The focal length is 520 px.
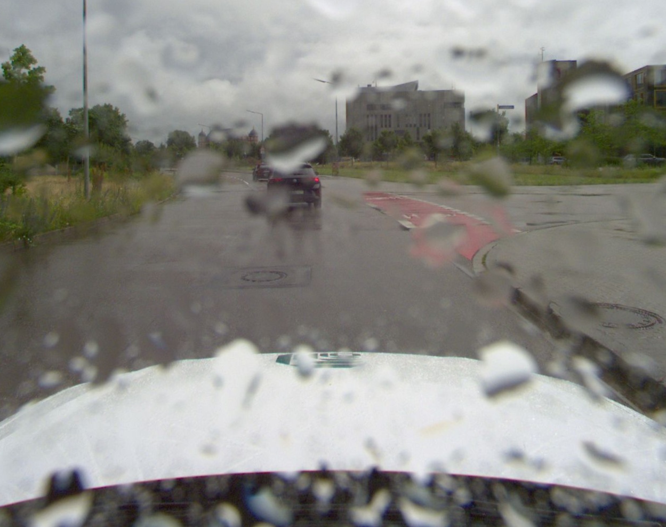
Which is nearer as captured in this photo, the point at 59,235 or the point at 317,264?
the point at 317,264

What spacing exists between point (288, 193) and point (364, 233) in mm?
5672

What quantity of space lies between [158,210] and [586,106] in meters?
40.8

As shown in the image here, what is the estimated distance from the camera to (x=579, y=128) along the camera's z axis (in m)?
46.5

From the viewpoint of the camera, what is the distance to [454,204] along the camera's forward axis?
55.8ft

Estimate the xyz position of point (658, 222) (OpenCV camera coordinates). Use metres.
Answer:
(7.13, -0.93, 11.74)

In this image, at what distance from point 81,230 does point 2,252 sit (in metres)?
3.29

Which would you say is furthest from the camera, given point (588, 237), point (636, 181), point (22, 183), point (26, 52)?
point (636, 181)

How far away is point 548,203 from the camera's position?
55.1 ft

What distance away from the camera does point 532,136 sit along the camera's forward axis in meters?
64.9

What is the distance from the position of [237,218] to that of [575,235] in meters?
9.45

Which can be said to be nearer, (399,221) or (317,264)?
(317,264)

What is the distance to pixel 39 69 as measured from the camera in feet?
54.7

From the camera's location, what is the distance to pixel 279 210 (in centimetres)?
1637

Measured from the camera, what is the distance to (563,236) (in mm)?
9624

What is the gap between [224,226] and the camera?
12447mm

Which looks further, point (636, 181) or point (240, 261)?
point (636, 181)

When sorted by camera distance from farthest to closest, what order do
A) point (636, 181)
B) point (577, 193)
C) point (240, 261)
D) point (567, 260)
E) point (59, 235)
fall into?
point (636, 181) > point (577, 193) > point (59, 235) > point (240, 261) > point (567, 260)

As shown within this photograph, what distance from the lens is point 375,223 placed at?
12.6m

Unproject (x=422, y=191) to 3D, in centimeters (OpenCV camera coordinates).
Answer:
(413, -333, 2403)

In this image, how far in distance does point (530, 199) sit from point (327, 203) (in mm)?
7325

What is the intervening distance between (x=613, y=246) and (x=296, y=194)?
948 cm

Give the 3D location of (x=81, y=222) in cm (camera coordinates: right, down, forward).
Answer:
(-639, -101, 1289)
